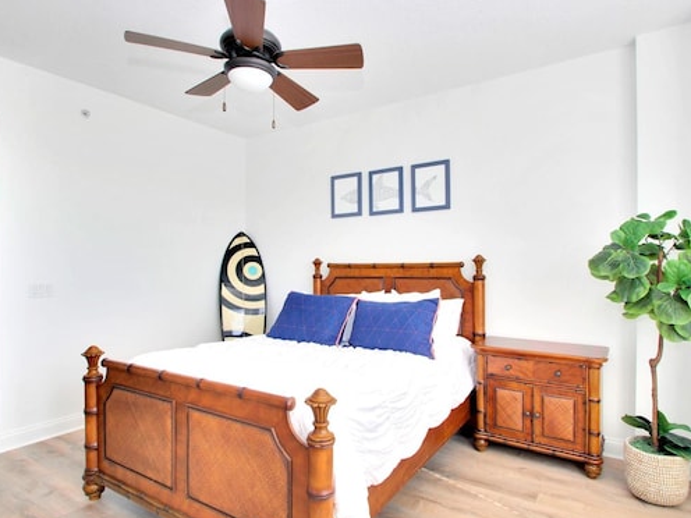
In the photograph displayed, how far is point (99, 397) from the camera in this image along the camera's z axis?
2.33 m

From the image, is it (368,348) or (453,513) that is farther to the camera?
(368,348)

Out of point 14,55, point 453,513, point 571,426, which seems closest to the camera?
point 453,513

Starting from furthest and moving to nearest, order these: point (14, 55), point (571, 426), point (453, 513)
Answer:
point (14, 55)
point (571, 426)
point (453, 513)

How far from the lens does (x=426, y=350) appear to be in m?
2.71

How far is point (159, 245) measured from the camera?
402 centimetres

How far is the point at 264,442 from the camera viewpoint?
163 centimetres

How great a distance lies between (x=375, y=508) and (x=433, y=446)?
0.71m

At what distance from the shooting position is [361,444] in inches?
68.2

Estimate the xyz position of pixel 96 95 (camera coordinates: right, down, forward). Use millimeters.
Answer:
(-2111, -1385, 3588)

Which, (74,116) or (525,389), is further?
(74,116)

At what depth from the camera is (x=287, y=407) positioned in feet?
5.08

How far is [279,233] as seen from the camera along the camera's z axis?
4601 millimetres

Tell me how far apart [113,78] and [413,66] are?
7.77 ft

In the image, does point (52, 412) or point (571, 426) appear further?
point (52, 412)

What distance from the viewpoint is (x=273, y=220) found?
15.2 feet

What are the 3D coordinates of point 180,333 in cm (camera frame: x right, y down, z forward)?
(-167, 76, 418)

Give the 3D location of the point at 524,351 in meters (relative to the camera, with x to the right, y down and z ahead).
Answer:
(1.18, 0.61, 2.70)

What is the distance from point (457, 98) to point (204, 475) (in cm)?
328

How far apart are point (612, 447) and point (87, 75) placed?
4.78 meters

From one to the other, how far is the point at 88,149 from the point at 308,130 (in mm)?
2028

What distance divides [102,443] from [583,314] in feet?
10.5

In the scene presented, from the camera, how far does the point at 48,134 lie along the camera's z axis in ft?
10.9
